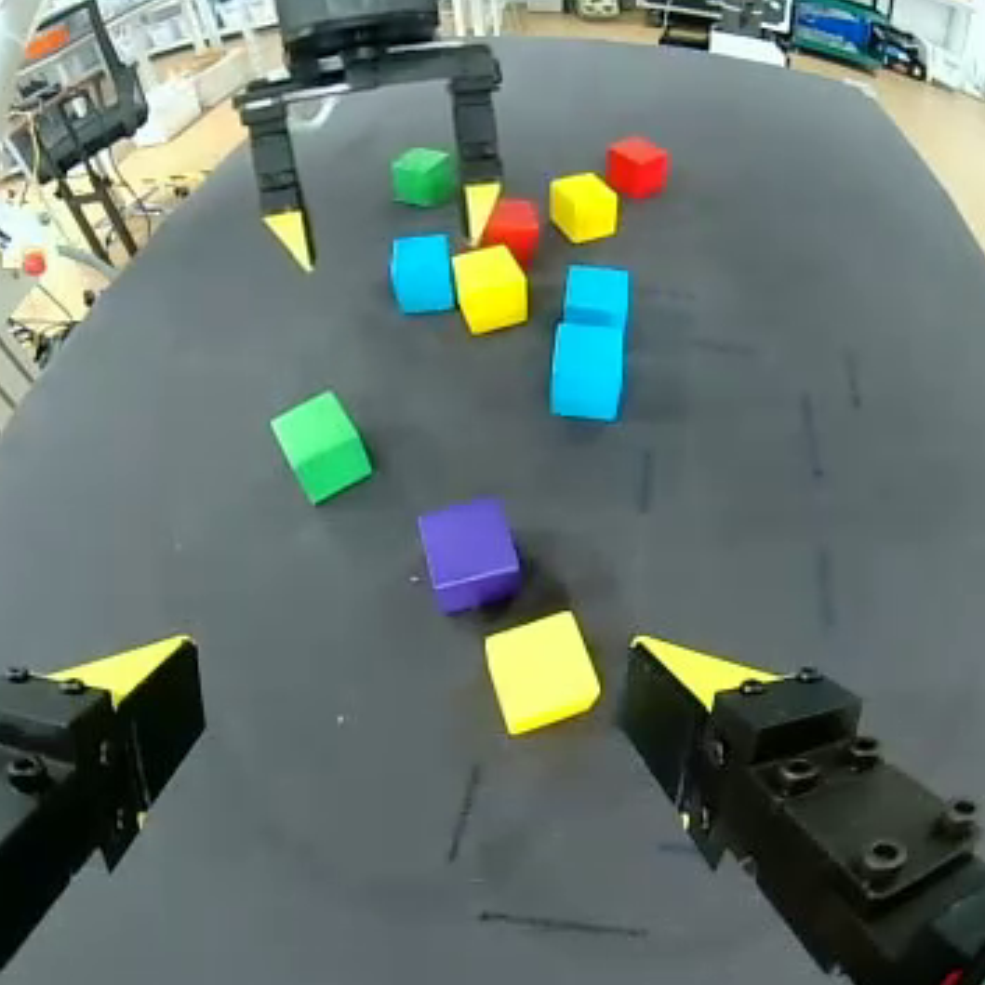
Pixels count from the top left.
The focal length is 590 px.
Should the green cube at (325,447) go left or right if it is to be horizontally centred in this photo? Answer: right
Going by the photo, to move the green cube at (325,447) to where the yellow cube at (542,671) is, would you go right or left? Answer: right
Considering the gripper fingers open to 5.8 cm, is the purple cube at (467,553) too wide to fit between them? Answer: no
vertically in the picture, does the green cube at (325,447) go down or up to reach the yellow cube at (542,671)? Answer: down
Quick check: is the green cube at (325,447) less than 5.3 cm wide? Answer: yes
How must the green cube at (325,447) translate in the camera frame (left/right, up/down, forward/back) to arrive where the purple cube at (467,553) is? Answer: 5.5 cm right, 3.6 cm down and 3.5 cm back
